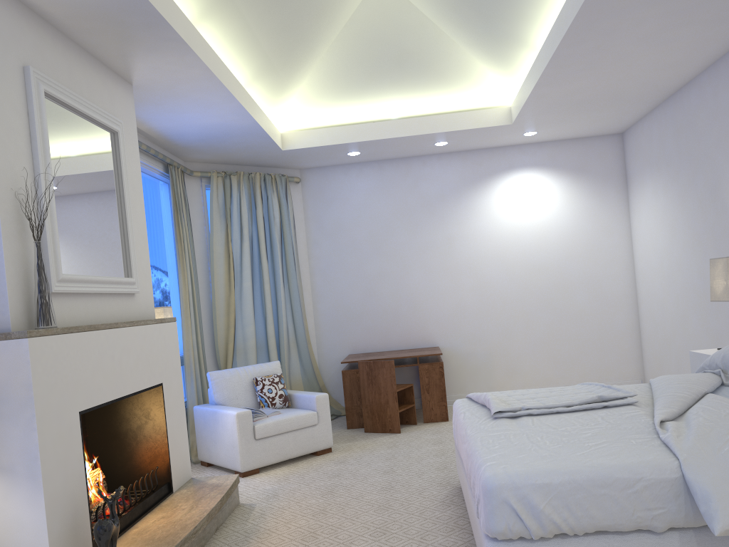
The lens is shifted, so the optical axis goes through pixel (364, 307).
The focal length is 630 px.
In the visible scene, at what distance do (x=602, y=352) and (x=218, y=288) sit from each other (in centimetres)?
372

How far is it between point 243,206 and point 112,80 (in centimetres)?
241

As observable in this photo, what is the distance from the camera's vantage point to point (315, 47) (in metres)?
4.78

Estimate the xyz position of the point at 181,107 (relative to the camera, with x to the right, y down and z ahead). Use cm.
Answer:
(-120, -131, 413)

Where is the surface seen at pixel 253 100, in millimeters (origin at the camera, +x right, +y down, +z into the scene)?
(-804, -1490, 4547)

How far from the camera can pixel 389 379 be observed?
5238 millimetres

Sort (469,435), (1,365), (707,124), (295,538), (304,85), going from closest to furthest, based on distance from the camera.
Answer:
(1,365), (469,435), (295,538), (707,124), (304,85)

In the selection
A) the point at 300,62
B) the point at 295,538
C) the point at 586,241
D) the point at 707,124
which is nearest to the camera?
the point at 295,538

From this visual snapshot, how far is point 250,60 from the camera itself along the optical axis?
14.1 ft

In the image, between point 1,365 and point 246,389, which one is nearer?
point 1,365

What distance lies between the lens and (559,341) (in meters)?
6.19

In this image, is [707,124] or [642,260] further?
[642,260]

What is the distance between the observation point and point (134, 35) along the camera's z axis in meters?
3.03

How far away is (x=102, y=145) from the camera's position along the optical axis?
10.6 feet

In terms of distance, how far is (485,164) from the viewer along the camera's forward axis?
6.21 m

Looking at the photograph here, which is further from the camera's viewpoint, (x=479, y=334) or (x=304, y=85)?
(x=479, y=334)

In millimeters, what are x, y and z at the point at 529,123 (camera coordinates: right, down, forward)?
(1412, -1574, 5402)

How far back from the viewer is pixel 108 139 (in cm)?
329

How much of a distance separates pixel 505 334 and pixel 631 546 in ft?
13.8

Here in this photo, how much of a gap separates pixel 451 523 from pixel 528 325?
3.45 meters

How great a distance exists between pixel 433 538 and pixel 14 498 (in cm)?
175

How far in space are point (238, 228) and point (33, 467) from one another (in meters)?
3.73

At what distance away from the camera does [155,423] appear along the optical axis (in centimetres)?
346
